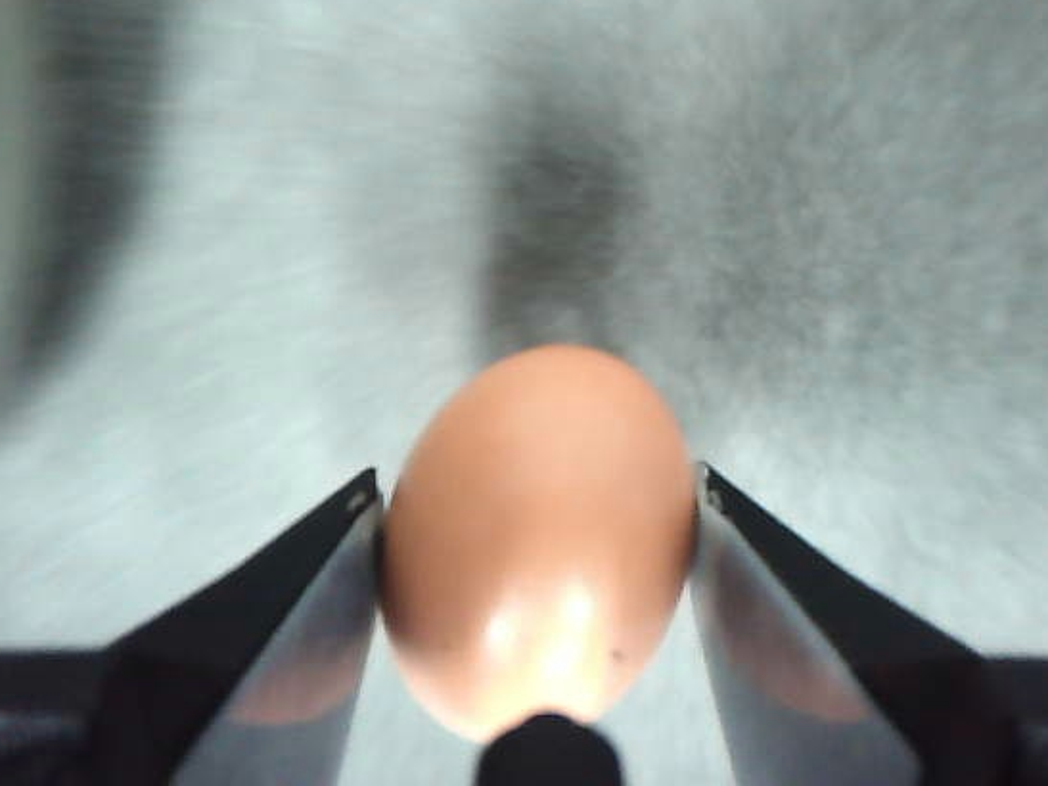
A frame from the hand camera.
How wide should I open the fingers to get around the egg?
Answer:
3.8cm
Checking: how far is the egg from my camera right now?
Answer:
9.9cm
